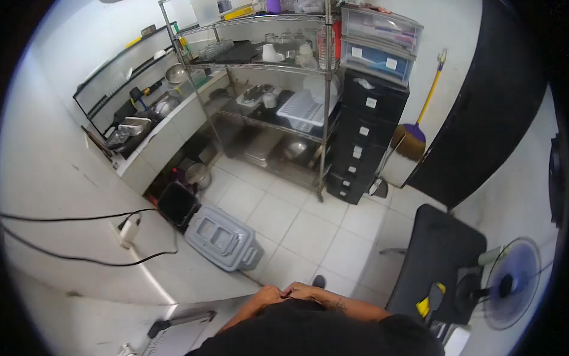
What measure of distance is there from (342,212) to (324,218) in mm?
181

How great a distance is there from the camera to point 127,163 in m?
1.034

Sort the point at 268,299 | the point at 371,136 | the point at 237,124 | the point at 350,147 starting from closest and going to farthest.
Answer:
the point at 268,299, the point at 371,136, the point at 350,147, the point at 237,124

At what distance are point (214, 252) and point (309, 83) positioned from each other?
1.355 m

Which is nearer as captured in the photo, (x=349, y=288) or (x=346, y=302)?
(x=346, y=302)

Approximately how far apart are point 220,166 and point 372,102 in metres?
1.612

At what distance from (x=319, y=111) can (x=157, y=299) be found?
1.310 m

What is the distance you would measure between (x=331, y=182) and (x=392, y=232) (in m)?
0.702

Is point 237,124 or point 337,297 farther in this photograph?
point 237,124

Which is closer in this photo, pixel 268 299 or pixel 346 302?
pixel 346 302

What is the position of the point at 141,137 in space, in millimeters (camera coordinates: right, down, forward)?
(-1147, -333, 1142)

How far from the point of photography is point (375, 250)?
1358mm

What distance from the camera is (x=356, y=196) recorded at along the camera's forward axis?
151.1cm

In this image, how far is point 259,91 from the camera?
4.742 ft

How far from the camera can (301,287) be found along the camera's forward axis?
549mm

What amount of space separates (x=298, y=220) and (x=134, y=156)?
151.0cm

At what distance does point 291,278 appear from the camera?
1412mm

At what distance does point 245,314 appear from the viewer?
1.375ft

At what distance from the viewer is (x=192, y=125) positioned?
1513 mm

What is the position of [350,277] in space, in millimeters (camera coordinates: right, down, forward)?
(553, 818, 1308)

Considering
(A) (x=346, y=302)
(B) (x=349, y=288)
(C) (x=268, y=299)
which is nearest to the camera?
(A) (x=346, y=302)

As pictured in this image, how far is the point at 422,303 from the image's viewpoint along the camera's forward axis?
0.597 m

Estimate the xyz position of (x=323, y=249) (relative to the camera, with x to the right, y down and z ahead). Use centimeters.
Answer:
(34.1, 61.2, 148.9)
